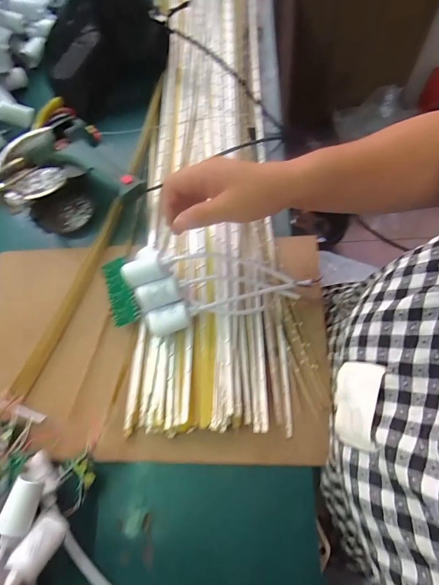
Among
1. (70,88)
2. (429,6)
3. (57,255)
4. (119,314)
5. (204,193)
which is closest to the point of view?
(204,193)

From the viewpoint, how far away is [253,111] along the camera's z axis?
478 mm

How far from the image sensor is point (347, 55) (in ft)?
3.776

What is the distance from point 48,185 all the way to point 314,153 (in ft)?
1.268

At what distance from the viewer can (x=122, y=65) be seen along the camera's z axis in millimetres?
505

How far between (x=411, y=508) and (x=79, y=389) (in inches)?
13.50

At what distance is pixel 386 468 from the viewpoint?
19.9cm

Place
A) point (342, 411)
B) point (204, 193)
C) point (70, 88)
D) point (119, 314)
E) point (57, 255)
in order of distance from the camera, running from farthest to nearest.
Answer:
point (70, 88), point (57, 255), point (119, 314), point (204, 193), point (342, 411)

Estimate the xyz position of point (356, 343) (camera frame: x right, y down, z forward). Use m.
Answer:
(0.105, 0.040, 0.247)

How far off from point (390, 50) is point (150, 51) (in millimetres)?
1090

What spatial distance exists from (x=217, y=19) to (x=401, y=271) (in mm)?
541

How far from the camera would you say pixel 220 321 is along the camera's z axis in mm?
362

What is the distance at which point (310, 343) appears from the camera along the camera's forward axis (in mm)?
365

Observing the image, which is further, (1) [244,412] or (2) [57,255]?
(2) [57,255]

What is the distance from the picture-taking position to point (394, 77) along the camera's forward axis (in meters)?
1.293

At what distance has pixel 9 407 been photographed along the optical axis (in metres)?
0.369

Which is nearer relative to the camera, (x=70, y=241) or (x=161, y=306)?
(x=161, y=306)

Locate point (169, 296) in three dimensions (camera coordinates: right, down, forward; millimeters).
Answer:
(-54, 5, 358)

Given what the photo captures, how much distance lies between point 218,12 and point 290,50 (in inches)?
24.27

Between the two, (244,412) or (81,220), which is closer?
(244,412)

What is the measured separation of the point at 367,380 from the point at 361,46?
1.327m

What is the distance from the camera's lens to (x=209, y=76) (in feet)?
1.661

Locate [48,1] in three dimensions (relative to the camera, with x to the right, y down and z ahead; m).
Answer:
(-0.313, -0.530, 0.621)
